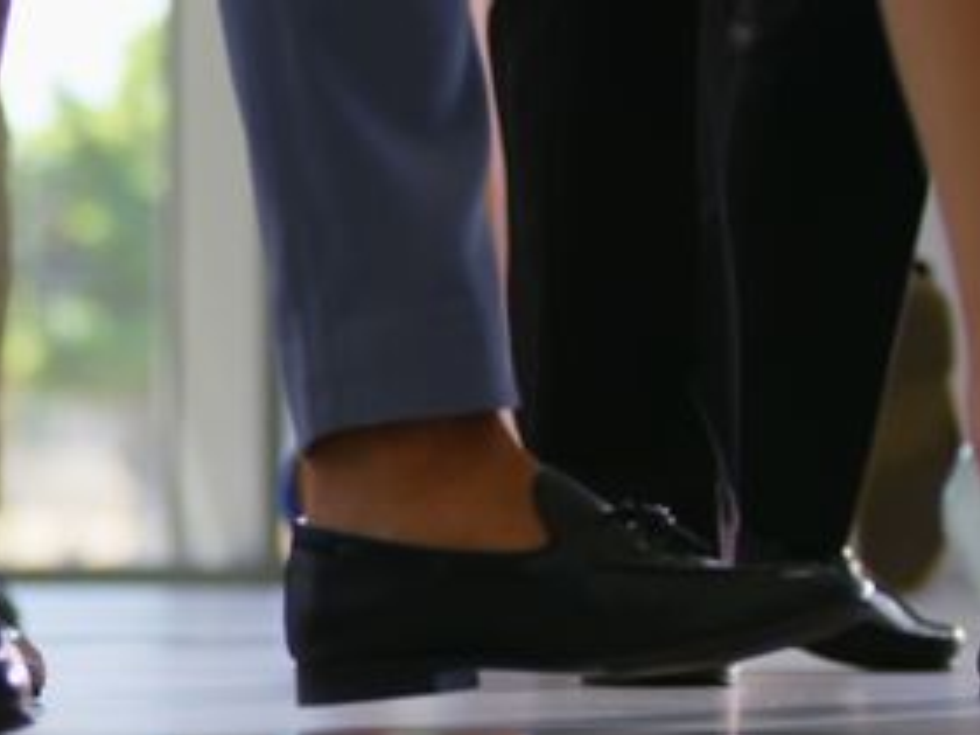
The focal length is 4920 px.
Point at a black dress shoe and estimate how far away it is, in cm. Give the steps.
Position in the image: (540, 603)
Edges: (288, 617), (848, 589)
Size in the image = √((848 - 288)² + (617 - 589)²) = 561 px
Physical size ≈ 26.3 cm
Distance = focal length · physical size / size in the image = 4920 · 26.3 / 561 = 230.7 cm
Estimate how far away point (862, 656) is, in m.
3.024
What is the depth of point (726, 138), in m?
2.896
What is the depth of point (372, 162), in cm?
231.0
